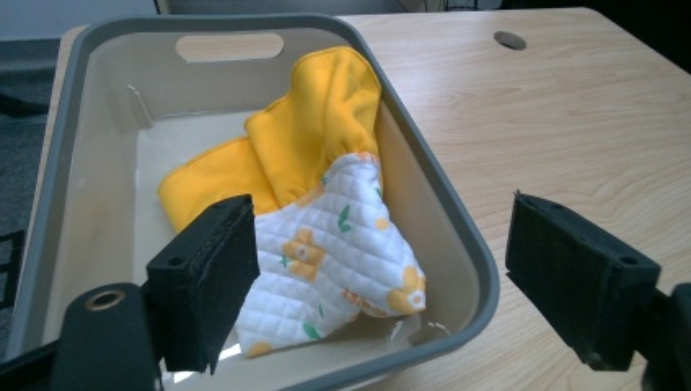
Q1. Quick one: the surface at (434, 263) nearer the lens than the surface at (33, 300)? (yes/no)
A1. No

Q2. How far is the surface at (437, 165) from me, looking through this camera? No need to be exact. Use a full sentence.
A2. The surface at (437, 165) has a depth from the camera of 20 centimeters.

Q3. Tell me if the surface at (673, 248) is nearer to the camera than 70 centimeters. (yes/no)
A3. Yes

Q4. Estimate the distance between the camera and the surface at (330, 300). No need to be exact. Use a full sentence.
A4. By my estimate, the surface at (330, 300) is 19 centimeters from the camera.

